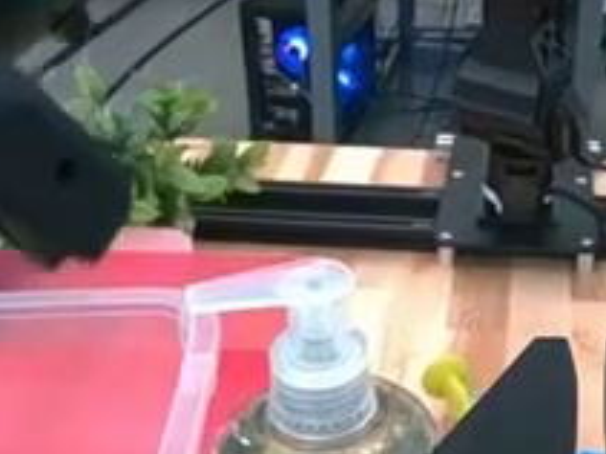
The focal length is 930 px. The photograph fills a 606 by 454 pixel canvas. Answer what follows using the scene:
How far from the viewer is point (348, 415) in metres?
0.236

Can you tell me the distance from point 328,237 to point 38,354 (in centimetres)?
29.8

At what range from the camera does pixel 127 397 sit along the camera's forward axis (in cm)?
42.6

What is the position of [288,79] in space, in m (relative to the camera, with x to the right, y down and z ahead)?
(-0.025, -0.363, 2.338)

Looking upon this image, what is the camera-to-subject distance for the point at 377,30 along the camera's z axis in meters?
2.587

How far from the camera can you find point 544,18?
22.98 inches

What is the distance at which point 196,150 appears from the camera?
0.628 meters

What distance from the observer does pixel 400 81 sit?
2.528m

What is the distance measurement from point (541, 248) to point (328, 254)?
15.4cm

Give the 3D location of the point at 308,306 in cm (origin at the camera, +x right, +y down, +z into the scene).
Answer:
(0.2, 2.0, 23.9)

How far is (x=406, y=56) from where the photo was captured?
2606mm

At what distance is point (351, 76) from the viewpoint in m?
2.284

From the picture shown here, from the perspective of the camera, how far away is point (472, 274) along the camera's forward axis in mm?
649

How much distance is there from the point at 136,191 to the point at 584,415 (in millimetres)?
295

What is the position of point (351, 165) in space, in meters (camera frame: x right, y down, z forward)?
(0.044, -0.053, 0.806)
